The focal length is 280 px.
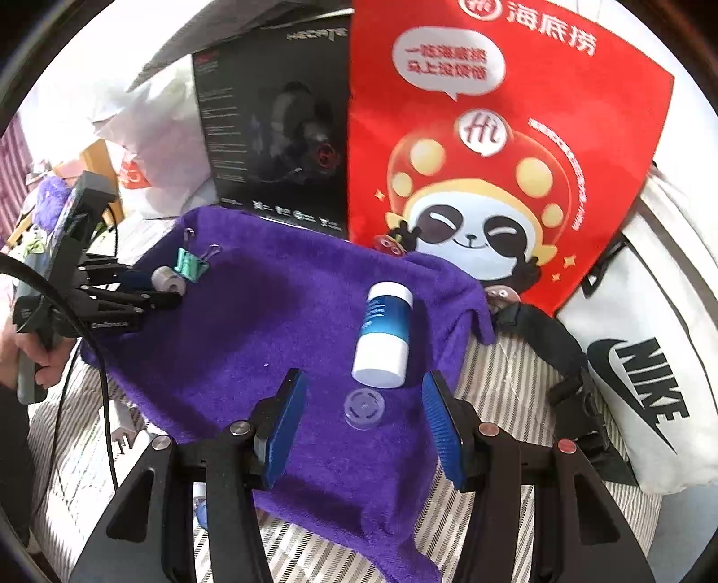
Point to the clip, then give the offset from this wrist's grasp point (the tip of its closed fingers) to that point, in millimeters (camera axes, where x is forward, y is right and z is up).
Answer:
(191, 265), offset (118, -184, 78)

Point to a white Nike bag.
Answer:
(637, 367)

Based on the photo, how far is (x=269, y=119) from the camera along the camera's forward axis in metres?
0.215

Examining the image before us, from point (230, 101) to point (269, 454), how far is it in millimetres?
314

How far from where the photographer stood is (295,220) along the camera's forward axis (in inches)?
12.22

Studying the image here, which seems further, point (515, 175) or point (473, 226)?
point (473, 226)

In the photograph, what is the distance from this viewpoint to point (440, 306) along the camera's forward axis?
0.224m

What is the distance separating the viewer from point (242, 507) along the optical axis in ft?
0.148

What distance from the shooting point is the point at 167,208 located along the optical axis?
31.4 cm

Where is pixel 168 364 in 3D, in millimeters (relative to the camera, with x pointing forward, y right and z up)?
(196, -173, -53)

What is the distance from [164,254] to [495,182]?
0.334 m

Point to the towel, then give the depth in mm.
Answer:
(269, 337), 219 mm

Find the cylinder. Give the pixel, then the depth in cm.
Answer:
(168, 280), 21.9 cm

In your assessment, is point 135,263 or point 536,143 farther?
point 135,263

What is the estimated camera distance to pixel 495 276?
22.5 centimetres

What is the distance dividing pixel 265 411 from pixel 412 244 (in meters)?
0.193

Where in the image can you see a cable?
(103, 381)

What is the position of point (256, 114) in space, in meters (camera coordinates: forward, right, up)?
(0.214, -0.109, 0.192)

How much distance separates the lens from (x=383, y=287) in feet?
0.700

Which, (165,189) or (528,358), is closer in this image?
(528,358)

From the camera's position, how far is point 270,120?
216 millimetres

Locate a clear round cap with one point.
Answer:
(365, 408)

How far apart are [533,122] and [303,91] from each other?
186 millimetres
